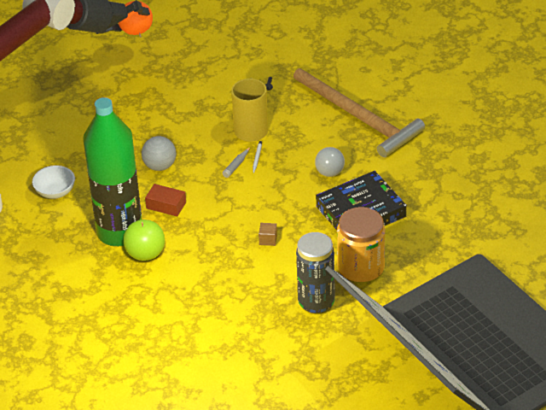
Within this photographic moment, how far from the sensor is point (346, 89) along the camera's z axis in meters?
3.594

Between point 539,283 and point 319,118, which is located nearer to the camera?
point 539,283

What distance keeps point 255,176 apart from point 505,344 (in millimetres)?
633

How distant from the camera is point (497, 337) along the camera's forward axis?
3075 millimetres

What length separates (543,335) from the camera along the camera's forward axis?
3.077 meters

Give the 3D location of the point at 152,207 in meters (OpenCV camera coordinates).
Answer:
(-0.228, 0.006, 3.350)

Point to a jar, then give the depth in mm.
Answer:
[361,244], 3131 mm

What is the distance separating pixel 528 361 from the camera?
3.033m

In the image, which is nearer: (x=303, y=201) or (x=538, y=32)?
(x=303, y=201)

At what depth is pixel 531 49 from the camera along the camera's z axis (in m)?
3.668

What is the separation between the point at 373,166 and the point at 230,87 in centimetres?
37.4

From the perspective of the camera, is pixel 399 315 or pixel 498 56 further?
pixel 498 56

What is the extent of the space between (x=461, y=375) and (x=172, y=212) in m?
0.662

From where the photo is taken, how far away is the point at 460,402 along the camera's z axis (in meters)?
2.990

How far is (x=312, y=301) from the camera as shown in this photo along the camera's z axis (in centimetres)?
312.3

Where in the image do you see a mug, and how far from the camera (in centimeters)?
(250, 109), 343.2 centimeters

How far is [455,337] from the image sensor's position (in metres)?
3.080

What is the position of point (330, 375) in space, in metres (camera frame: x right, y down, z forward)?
(0.099, 0.292, 3.043)

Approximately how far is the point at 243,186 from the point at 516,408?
29.04 inches
